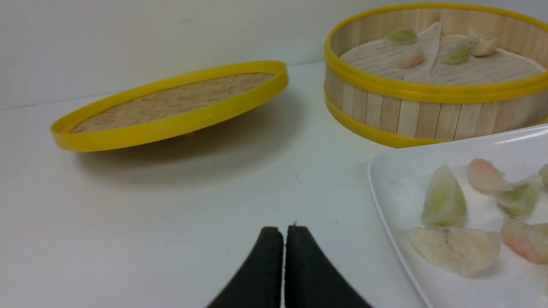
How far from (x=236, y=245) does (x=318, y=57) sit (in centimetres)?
38.8

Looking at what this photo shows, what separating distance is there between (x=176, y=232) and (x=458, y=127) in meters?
0.290

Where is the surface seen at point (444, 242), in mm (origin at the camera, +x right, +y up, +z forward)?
(126, -63, 289)

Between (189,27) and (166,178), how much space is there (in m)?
0.248

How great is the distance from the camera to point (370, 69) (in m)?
0.511

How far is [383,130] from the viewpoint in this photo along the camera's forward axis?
1.385 feet

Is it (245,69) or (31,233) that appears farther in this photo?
(245,69)

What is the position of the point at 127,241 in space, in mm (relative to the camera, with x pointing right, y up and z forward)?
(-128, -72, 337)

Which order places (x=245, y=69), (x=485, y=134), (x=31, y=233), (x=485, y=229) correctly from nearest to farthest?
(x=485, y=229)
(x=31, y=233)
(x=485, y=134)
(x=245, y=69)

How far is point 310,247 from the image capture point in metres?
0.099

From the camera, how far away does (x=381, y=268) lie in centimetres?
29.5

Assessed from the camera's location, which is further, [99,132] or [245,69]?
[245,69]

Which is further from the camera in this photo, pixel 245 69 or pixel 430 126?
pixel 245 69

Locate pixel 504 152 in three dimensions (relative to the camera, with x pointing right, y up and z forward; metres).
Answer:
(0.221, 0.006, 0.375)

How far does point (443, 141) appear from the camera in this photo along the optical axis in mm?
400

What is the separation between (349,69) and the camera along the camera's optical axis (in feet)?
1.382

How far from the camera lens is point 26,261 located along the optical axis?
0.326 meters

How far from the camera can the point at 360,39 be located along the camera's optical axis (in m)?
0.569

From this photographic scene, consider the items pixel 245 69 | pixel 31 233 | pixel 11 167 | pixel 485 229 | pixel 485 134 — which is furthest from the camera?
pixel 245 69

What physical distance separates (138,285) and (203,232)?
0.067 metres

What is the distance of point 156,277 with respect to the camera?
0.303m

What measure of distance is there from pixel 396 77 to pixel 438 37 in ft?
0.416

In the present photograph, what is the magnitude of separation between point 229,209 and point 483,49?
413 mm
